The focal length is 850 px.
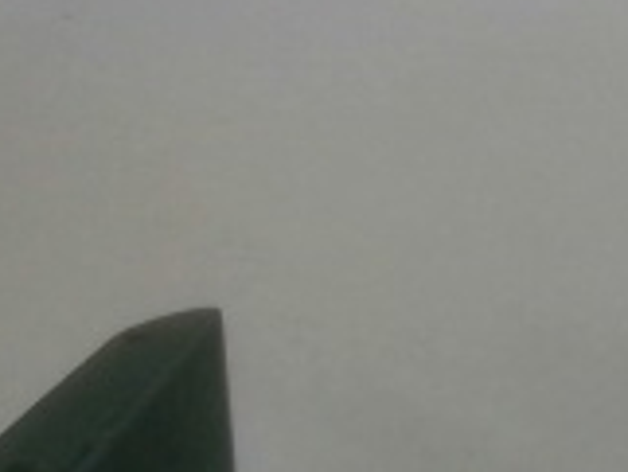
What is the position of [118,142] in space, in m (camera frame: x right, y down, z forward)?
(-0.053, -0.025, 0.252)

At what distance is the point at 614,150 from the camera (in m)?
0.222

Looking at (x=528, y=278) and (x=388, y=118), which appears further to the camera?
(x=388, y=118)

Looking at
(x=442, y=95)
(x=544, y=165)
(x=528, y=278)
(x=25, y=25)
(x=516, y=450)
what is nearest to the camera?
(x=516, y=450)

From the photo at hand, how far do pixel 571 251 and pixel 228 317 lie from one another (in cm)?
8.3

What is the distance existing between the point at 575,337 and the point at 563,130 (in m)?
0.073

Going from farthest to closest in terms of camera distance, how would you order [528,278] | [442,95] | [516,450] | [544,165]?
1. [442,95]
2. [544,165]
3. [528,278]
4. [516,450]

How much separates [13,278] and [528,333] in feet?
0.408

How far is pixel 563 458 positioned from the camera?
16.1cm

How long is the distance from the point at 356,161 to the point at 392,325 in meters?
0.058

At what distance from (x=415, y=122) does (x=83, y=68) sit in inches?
4.20

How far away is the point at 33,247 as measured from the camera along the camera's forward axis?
227 millimetres

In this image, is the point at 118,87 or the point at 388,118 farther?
the point at 118,87

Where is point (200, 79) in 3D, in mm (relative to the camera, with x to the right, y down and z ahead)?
(-32, -46, 269)

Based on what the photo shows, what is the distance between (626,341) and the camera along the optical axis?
178mm

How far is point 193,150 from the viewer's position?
24.6 cm

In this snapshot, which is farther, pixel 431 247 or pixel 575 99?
pixel 575 99

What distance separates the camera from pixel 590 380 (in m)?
0.172

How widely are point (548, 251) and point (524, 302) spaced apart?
17mm

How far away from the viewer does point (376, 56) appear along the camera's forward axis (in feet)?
0.873

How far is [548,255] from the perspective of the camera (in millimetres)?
199

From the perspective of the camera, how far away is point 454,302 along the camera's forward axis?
19.3 centimetres

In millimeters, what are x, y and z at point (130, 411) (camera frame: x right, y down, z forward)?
(-16, 16, 78)
